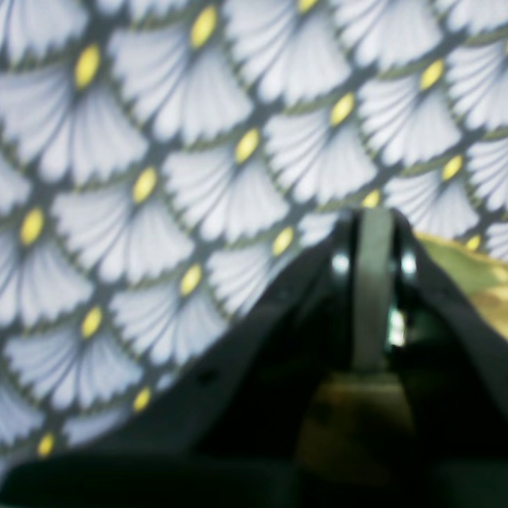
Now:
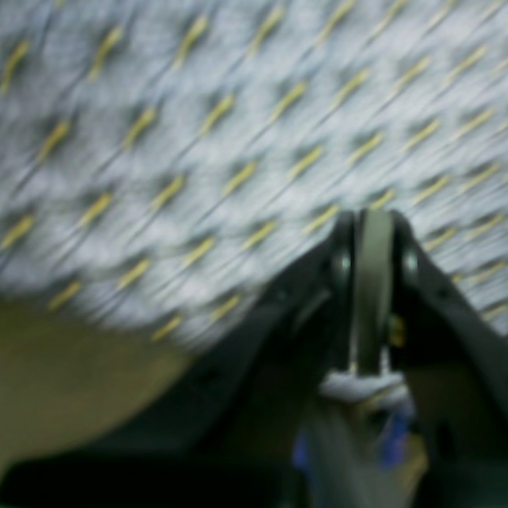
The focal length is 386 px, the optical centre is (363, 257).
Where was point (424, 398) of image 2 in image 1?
on the gripper
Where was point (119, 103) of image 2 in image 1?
out of view
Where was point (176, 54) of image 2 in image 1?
out of view
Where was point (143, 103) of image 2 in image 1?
out of view
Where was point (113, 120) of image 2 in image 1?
out of view
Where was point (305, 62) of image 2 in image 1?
out of view
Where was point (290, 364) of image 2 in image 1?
on the gripper
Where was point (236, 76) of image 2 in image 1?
out of view
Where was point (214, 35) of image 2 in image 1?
out of view
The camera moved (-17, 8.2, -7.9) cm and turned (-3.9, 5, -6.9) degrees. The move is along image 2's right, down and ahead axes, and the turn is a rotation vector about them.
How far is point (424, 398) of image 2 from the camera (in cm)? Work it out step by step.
Match in image 1: it moves with the camera, so can't triangulate
Depth by eye ≈ 8.7 cm
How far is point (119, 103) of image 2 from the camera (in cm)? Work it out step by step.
Match in image 1: out of view, so can't triangulate
Depth by eye ≈ 13.8 cm
